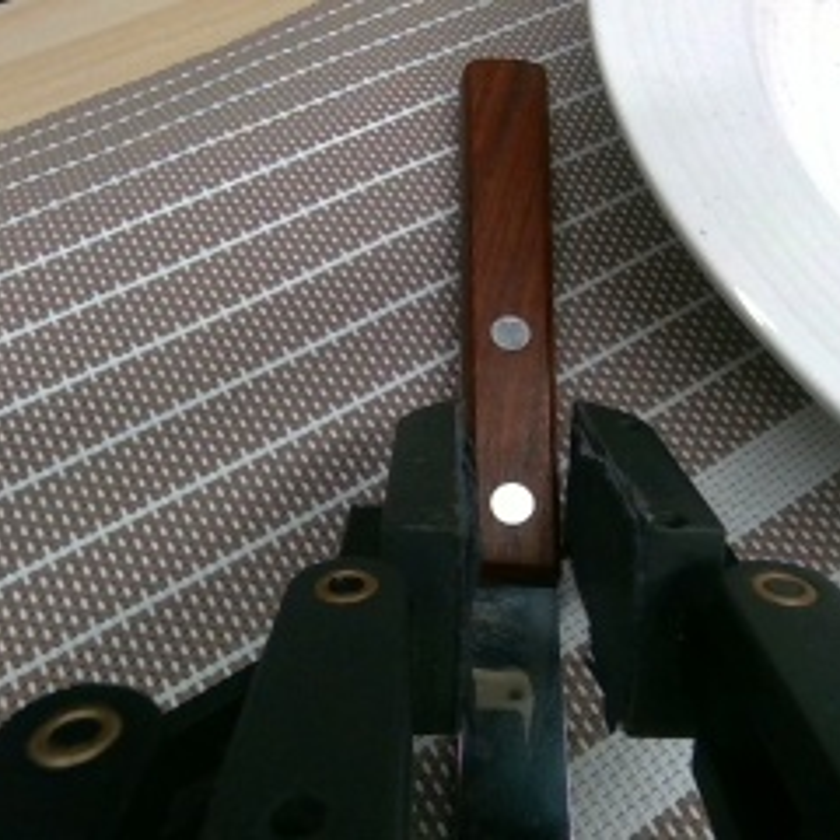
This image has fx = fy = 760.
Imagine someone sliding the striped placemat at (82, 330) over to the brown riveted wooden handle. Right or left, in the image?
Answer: Right
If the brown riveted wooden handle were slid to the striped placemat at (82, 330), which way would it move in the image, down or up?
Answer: Down
